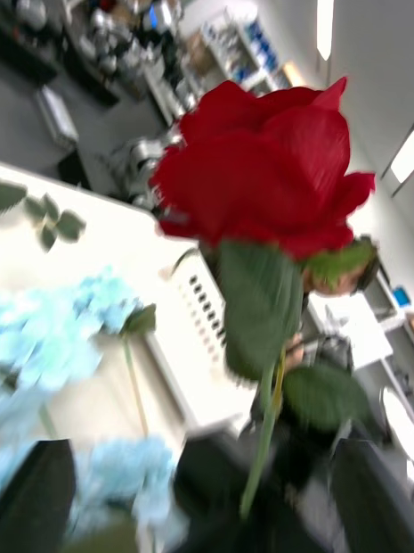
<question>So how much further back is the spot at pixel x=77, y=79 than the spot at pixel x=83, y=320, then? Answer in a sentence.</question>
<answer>The depth offset of the spot at pixel x=77, y=79 relative to the spot at pixel x=83, y=320 is 2.91 m.</answer>
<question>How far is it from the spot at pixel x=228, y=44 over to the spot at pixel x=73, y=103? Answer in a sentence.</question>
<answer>The 3D distance between the spot at pixel x=228, y=44 and the spot at pixel x=73, y=103 comes to 3.89 m.</answer>
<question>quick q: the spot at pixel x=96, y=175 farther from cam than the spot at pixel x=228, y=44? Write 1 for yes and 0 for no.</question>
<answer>0</answer>
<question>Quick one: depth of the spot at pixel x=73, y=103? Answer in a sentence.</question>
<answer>Looking through the camera, the spot at pixel x=73, y=103 is about 3.00 m away.</answer>
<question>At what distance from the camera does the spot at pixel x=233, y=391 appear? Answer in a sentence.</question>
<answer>The spot at pixel x=233, y=391 has a depth from the camera of 0.77 m.</answer>
